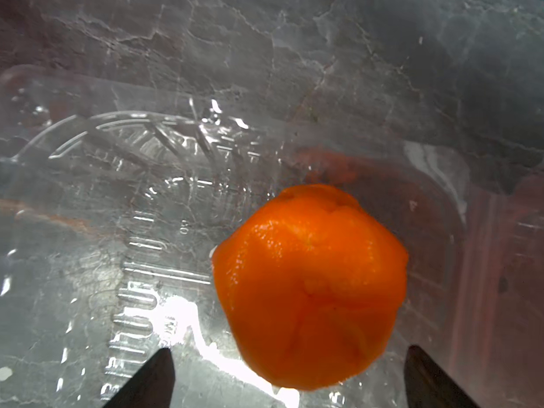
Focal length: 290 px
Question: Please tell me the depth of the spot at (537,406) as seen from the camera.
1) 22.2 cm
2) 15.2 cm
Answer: 2

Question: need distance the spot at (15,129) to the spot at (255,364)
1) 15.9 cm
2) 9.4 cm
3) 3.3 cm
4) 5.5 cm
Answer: 1

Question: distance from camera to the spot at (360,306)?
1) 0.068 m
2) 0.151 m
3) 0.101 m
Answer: 3

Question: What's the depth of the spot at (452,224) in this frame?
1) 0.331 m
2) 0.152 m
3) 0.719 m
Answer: 2

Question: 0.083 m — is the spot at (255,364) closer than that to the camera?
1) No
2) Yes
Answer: 1

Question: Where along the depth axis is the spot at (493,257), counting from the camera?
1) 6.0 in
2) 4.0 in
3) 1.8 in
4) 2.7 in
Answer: 1

